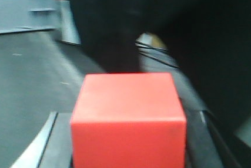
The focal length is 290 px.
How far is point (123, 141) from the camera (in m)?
0.082
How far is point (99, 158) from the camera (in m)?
0.083
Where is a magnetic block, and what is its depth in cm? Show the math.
Location: (128, 135)
Edges: (71, 137), (185, 137)
Size in the image = 185 - 71 = 114 px
Real size ≈ 3.3 cm
Distance = focal length · real size / size in the image = 290 · 3.3 / 114 = 8.4 cm
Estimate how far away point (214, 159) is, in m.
0.086
